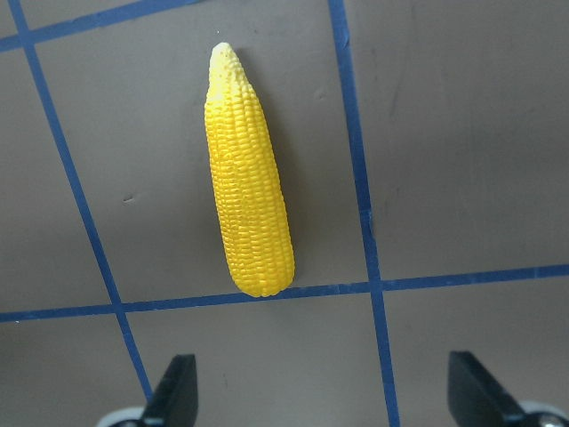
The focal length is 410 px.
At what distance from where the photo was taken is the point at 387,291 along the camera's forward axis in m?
0.339

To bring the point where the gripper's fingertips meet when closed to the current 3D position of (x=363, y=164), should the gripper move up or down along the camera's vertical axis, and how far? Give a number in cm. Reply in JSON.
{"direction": "up", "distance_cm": 9.5}

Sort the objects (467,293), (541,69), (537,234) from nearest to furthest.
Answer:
(541,69), (537,234), (467,293)

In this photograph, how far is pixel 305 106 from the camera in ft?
0.991

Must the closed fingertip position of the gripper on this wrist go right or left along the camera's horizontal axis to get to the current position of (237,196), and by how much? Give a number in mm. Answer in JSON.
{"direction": "left", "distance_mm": 47}

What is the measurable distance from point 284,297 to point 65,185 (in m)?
0.212

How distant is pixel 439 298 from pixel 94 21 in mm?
342

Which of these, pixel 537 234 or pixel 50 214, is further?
pixel 50 214

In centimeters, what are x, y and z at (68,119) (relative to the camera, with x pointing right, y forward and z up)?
(-17.9, 33.3, 7.6)

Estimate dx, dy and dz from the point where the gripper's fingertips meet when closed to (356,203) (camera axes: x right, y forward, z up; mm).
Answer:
(41, 158, 66)

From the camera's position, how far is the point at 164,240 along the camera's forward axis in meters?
0.356

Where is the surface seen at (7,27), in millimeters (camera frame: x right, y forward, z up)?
(-218, 317, 144)

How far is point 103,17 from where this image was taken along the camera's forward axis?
0.303 meters

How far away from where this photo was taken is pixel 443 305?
335mm

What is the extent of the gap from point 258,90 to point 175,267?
0.555ft

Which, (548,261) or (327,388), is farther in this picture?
(327,388)

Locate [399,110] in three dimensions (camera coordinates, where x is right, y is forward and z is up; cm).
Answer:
(7.9, 29.2, 7.2)

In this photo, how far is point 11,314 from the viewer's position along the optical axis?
41.0 centimetres

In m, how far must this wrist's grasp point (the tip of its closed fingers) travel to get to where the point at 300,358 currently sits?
0.225

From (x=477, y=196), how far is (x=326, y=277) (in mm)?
132

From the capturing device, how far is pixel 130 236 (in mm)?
360

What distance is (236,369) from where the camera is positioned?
388 millimetres

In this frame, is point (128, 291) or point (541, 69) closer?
point (541, 69)

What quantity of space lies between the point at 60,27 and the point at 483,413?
1.179 feet

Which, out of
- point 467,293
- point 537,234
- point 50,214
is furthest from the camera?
point 50,214

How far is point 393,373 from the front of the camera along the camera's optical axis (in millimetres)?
363

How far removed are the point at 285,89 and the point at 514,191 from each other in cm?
18.2
